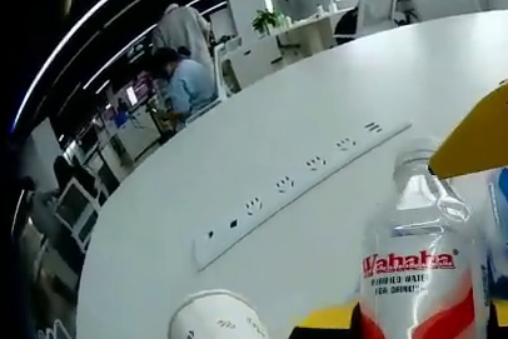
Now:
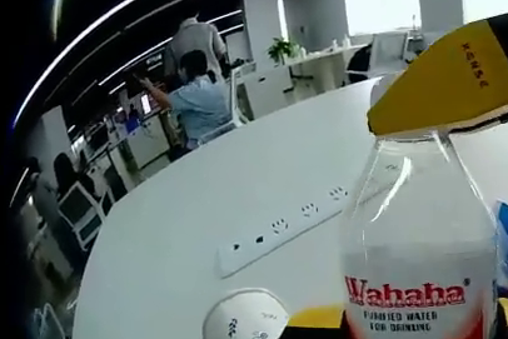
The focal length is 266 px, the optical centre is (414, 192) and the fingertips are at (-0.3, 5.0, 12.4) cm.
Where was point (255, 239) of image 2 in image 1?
[229, 224]
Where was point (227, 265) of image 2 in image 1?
[202, 256]
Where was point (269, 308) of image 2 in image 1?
[229, 314]
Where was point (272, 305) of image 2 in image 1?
[233, 310]
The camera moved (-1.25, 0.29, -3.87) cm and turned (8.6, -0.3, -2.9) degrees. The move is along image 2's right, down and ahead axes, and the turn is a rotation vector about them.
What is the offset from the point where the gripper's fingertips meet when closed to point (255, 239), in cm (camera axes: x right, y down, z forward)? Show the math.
Match in image 1: (229, 224)
Lens distortion: too large to triangulate
Depth ≈ 26.3 cm
Right of the camera ≈ -18.4 cm
Down from the camera ≈ 5.4 cm
Offset = (right, down, depth) − fingertips = (-18.4, 5.4, 26.3) − (-0.3, 5.0, 12.4) = (-18.1, 0.4, 13.9) cm
Would closing now pinch that exact spot? no
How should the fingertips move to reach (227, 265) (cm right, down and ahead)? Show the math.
Match in image 1: (202, 256)
Lens distortion: too large to triangulate
Depth ≈ 23.0 cm
Right of the camera ≈ -20.7 cm
Down from the camera ≈ 8.1 cm
Offset = (right, down, depth) − fingertips = (-20.7, 8.1, 23.0) − (-0.3, 5.0, 12.4) = (-20.4, 3.1, 10.6) cm
Would closing now pinch that exact spot? no
